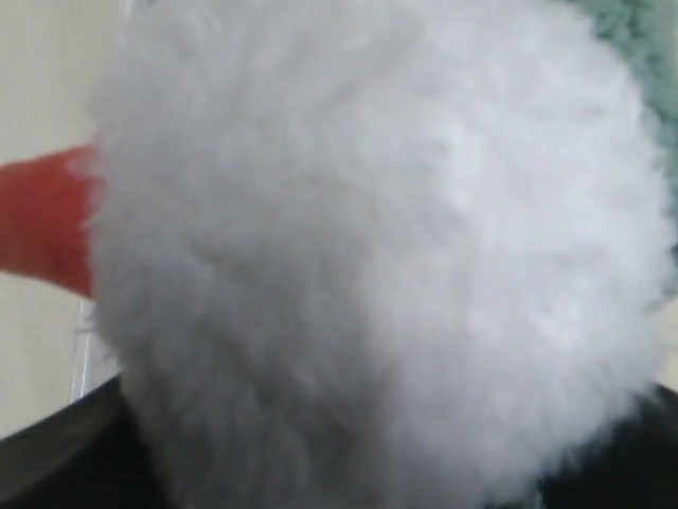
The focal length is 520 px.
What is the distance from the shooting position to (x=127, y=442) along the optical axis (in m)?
0.076

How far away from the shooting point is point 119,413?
7.8 centimetres

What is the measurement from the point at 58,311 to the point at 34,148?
0.237 feet

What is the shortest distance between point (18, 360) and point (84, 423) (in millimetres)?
196

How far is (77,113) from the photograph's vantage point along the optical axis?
22.8 cm

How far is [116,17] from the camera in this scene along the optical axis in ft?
0.741

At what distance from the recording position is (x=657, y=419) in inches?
2.78

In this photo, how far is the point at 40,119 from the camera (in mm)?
226

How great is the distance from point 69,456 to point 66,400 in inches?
8.10

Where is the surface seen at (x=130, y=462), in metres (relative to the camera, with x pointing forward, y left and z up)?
(0.076, 0.030, -0.033)

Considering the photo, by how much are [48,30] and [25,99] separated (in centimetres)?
3.0

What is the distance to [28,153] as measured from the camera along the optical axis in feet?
0.742

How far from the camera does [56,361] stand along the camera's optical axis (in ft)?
0.786

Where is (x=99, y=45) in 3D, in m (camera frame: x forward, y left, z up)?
(0.226, 0.102, 0.081)
